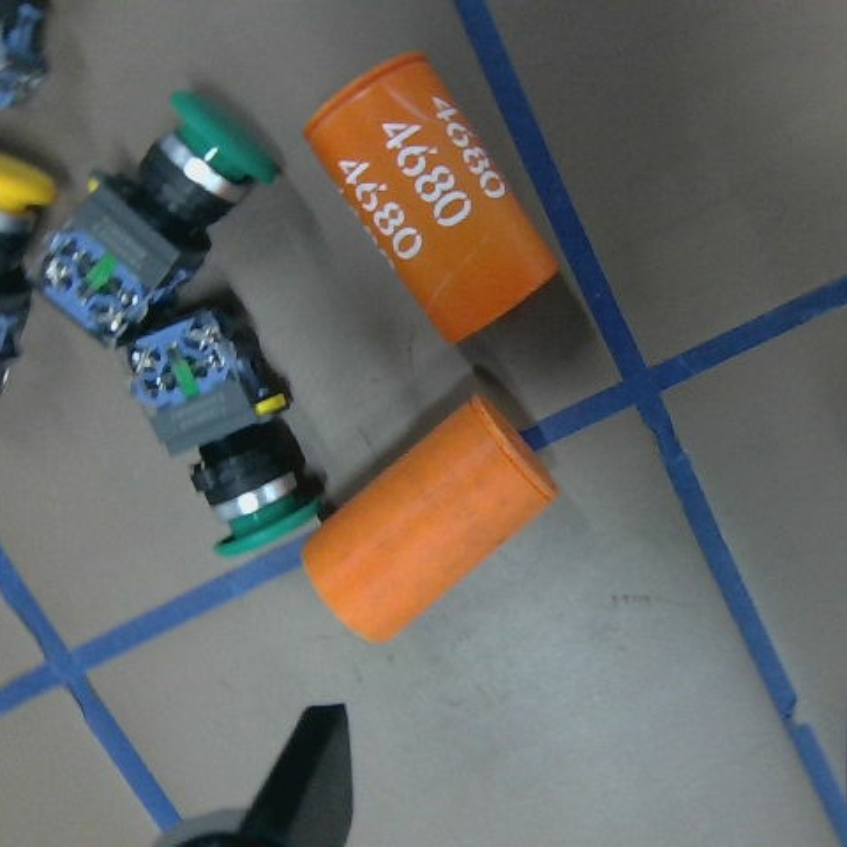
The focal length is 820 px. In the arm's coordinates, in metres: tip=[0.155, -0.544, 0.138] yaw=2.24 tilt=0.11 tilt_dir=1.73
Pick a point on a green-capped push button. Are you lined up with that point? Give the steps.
Green-capped push button: at (212, 133)
Where the gripper would land: (526, 512)
Error right in the image ~ -0.096 m
Error up in the image ~ 0.132 m
Image right, in the arm's axes = (cos(yaw), sin(yaw)) = (cos(2.24), sin(2.24)) = (-0.620, 0.784)
Image up, in the arm's axes = (-sin(yaw), cos(yaw)) = (-0.784, -0.620)
Move = error right * image right + error up * image up = -0.096 * (-0.620, 0.784) + 0.132 * (-0.784, -0.620) = (-0.044, -0.157) m
Target = tip + move = (0.155, -0.544) + (-0.044, -0.157) = (0.111, -0.701) m
Length of the move = sqrt((-0.044)**2 + (-0.157)**2) = 0.163 m
Lined up (within 0.02 m)? 0.163 >= 0.02, so no
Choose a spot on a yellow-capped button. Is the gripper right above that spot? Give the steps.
Yellow-capped button: at (0, 180)
Where the gripper would land: (526, 512)
Error right in the image ~ -0.162 m
Error up in the image ~ 0.119 m
Image right, in the arm's axes = (cos(yaw), sin(yaw)) = (cos(2.24), sin(2.24)) = (-0.620, 0.784)
Image up, in the arm's axes = (-sin(yaw), cos(yaw)) = (-0.784, -0.620)
Move = error right * image right + error up * image up = -0.162 * (-0.620, 0.784) + 0.119 * (-0.784, -0.620) = (0.007, -0.201) m
Target = tip + move = (0.155, -0.544) + (0.007, -0.201) = (0.162, -0.745) m
Length of the move = sqrt(0.007**2 + (-0.201)**2) = 0.201 m
Lined up (within 0.02 m)? 0.201 >= 0.02, so no
